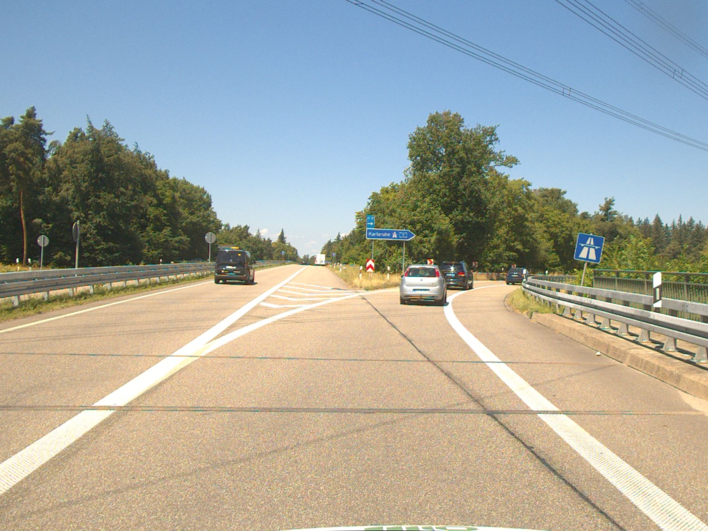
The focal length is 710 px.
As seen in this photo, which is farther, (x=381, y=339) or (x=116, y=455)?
(x=381, y=339)

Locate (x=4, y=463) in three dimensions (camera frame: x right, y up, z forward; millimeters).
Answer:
(-2511, -1358, 5258)

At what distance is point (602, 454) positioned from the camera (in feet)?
18.9

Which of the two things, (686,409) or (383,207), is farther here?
(383,207)

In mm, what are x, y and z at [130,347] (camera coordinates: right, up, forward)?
(-3784, -1317, 12275)

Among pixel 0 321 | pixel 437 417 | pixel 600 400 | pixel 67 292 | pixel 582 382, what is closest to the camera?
pixel 437 417

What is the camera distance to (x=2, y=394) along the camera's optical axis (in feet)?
26.3

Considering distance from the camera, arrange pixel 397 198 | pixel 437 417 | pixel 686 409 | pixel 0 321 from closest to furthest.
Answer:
1. pixel 437 417
2. pixel 686 409
3. pixel 0 321
4. pixel 397 198

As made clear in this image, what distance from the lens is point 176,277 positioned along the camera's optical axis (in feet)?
126

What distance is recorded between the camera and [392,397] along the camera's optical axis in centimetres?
816

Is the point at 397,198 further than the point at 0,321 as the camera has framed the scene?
Yes

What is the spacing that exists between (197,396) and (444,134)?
67.5 meters

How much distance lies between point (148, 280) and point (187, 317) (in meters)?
15.7

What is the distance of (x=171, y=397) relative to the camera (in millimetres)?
7954

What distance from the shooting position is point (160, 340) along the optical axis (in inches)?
520

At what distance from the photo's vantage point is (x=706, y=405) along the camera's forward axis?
792 centimetres

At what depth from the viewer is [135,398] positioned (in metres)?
7.88

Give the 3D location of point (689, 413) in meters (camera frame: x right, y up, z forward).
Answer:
(3.57, -1.50, 7.48)

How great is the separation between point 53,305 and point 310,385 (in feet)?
42.6

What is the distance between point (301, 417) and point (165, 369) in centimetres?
349

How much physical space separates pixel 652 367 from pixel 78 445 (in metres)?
8.01

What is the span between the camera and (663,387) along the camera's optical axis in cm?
908

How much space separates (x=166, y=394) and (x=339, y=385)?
81.8 inches
